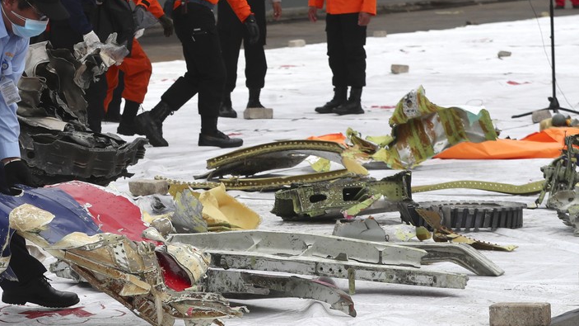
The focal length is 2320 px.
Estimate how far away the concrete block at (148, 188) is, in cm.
1380.5
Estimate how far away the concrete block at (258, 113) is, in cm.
2125.0
